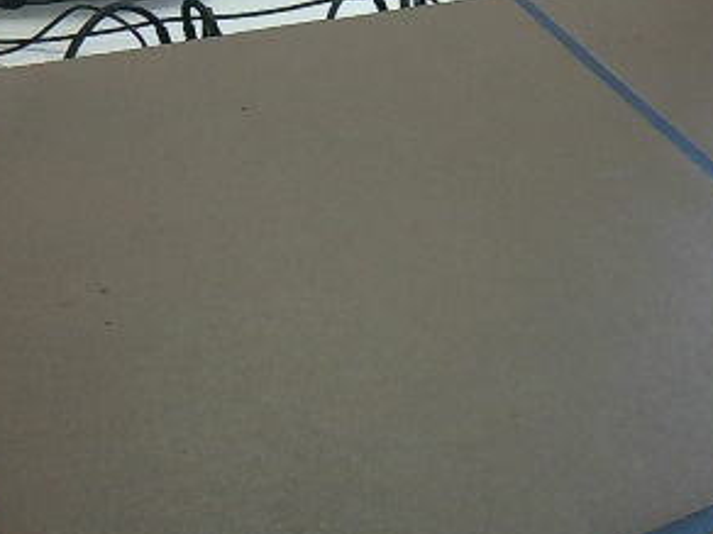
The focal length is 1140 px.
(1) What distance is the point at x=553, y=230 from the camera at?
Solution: Approximately 0.55 metres.
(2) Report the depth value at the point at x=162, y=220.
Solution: It's roughly 0.53 metres from the lens.
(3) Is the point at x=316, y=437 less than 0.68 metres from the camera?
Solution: yes
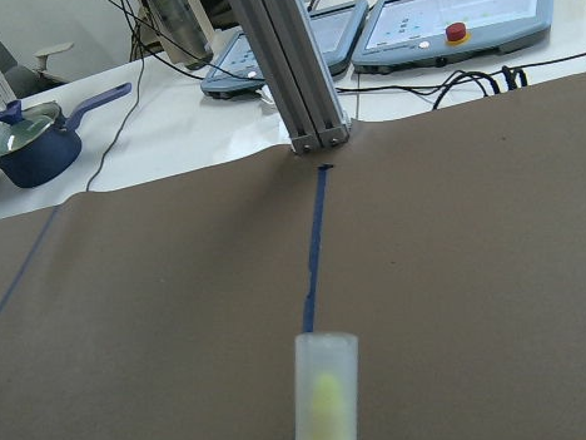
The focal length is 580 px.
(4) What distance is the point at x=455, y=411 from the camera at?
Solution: Approximately 0.39 metres.
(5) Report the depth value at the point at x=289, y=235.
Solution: It's roughly 0.58 metres from the lens.
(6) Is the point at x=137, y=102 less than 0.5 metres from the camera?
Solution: no
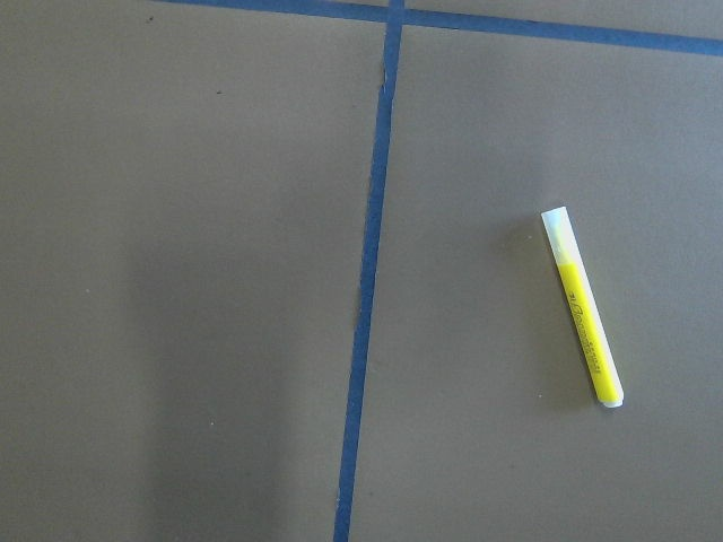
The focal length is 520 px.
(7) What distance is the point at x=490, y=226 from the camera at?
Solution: Approximately 0.34 metres.
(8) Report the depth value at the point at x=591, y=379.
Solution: It's roughly 0.34 metres from the lens.
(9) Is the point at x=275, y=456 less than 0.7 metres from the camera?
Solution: yes
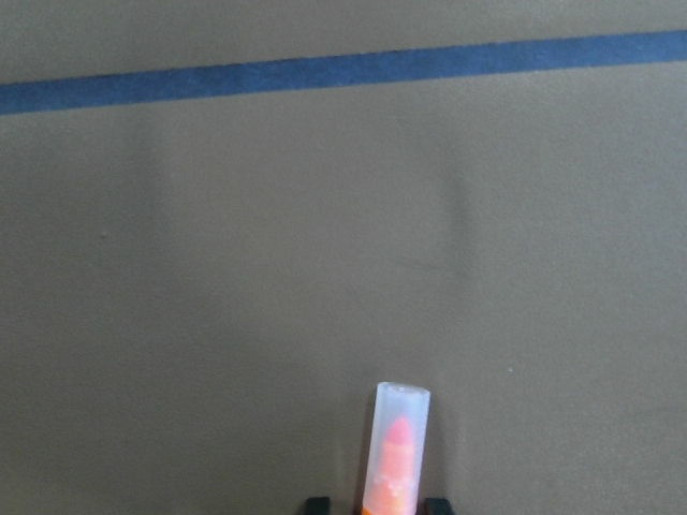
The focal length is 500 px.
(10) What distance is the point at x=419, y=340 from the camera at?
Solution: Approximately 0.16 metres.
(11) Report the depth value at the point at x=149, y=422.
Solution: It's roughly 0.15 metres from the lens.
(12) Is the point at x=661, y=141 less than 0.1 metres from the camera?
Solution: no
